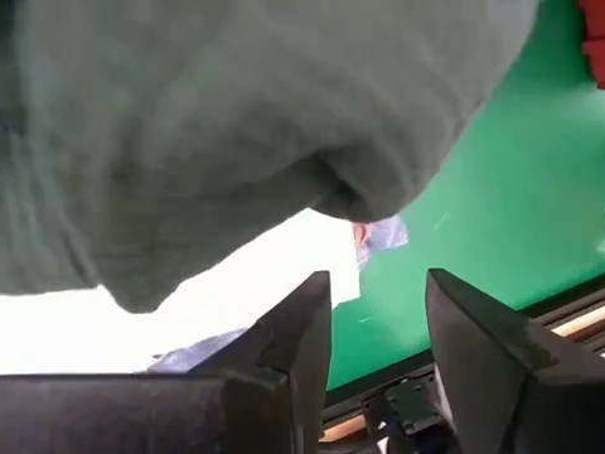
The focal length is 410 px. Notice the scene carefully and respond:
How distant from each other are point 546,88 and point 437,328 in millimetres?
283

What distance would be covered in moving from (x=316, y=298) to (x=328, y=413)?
0.841ft

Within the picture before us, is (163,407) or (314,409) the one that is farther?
(314,409)

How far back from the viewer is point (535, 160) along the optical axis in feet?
1.008

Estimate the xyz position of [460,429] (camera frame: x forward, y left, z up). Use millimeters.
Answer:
(81, -33, -42)

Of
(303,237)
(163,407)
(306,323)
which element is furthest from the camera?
(303,237)

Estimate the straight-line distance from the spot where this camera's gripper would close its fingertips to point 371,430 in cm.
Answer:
25.3

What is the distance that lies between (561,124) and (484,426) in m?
0.313

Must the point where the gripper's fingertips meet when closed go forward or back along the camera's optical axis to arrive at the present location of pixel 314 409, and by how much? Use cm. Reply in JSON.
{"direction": "back", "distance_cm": 2.4}

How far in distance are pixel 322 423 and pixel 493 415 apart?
0.890ft

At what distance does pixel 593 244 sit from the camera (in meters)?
0.345

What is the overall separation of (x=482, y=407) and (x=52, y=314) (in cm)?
26.3

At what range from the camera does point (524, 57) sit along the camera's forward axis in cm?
28.1

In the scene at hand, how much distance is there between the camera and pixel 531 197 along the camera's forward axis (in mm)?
315

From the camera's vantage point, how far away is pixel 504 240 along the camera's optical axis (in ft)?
1.053

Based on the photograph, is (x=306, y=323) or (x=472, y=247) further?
(x=472, y=247)

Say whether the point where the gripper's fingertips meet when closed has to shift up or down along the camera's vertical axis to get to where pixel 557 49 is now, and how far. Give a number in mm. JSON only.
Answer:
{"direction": "up", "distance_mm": 150}

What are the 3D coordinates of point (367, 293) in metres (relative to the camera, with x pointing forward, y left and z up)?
(0.304, -0.049, -0.050)

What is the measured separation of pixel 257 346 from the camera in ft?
0.221

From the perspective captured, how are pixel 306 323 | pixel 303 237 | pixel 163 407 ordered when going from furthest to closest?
pixel 303 237, pixel 306 323, pixel 163 407

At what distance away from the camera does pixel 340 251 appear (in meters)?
0.287

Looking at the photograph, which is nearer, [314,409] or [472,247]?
[314,409]

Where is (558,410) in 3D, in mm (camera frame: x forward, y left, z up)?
(49, -33, -23)

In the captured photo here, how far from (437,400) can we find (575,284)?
18.5 centimetres

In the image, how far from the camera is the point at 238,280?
11.04 inches

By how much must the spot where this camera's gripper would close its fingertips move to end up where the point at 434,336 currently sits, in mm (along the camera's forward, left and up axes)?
(-13, -12, -7)

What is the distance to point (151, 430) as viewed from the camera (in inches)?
1.43
